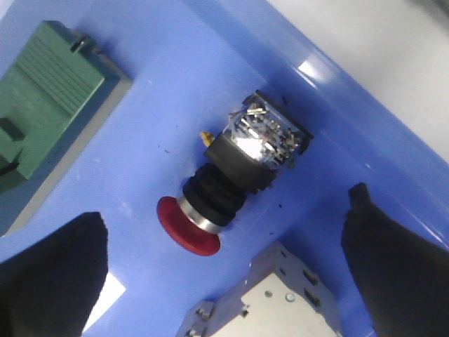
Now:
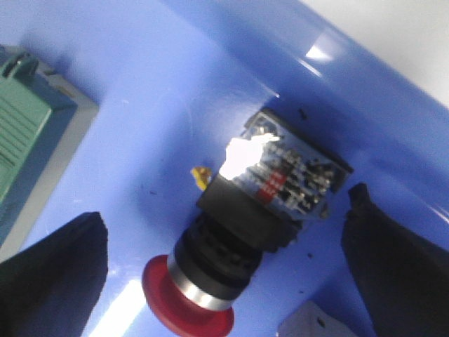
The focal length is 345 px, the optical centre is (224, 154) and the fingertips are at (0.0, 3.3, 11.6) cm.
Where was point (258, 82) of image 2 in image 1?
[256, 74]
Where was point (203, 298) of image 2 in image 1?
[202, 221]
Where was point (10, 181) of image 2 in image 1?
[63, 129]
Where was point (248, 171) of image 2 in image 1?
[242, 133]
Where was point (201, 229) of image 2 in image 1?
[204, 173]
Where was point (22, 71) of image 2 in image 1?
[84, 49]
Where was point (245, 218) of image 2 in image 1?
[237, 166]
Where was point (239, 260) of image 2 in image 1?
[230, 196]
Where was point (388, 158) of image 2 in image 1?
[340, 135]
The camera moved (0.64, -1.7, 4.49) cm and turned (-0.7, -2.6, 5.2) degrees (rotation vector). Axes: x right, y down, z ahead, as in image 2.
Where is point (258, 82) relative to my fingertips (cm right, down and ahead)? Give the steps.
Same point in image 1: (256, 74)
Lens distortion: small
Corrected for the turn = (256, 74) rotated by (0.7, 2.6, -5.2) degrees = (264, 66)
Disparity in y = 66 − 82 = -16 px
Pixels from centre = 66 − 154 = -88 px
Depth = (focal length × move down − pixels from centre × move ahead) / disparity = (345 × (-1.7) − (-88) × 4.49) / (-16) = (-586.5 − (-395.12)) / (-16) = -191.38 / (-16) = 12.0 cm
Right of the camera = (x − centre x) × depth / focal length = (258 − 224) × 12.0 / 345 = 1.2 cm
Down from the camera = (y − centre y) × depth / focal length = (82 − 154) × 12.0 / 345 = -2.5 cm
From the fingertips = (right, down, depth) − fingertips = (1.2, -2.5, 12.0) − (0.0, 3.3, 11.6) = (1.2, -5.8, 0.4) cm
Between the fingers? no
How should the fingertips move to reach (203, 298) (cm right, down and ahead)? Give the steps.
Same point in image 1: (202, 221)
Lens distortion: small
Corrected for the turn = (202, 221) rotated by (0.7, 2.6, -5.2) degrees = (224, 218)
Disparity in y = 218 − 298 = -80 px
Pixels from centre = 218 − 154 = 64 px
Depth = (focal length × move down − pixels from centre × move ahead) / disparity = (345 × (-1.7) − 64 × 4.49) / (-80) = (-586.5 − 287.36) / (-80) = -873.86 / (-80) = 10.9 cm
Right of the camera = (x − centre x) × depth / focal length = (203 − 224) × 10.9 / 345 = -0.7 cm
Down from the camera = (y − centre y) × depth / focal length = (298 − 154) × 10.9 / 345 = 4.5 cm
From the fingertips = (right, down, depth) − fingertips = (-0.7, 4.5, 10.9) − (0.0, 3.3, 11.6) = (-0.7, 1.2, -0.7) cm
Between the fingers? yes
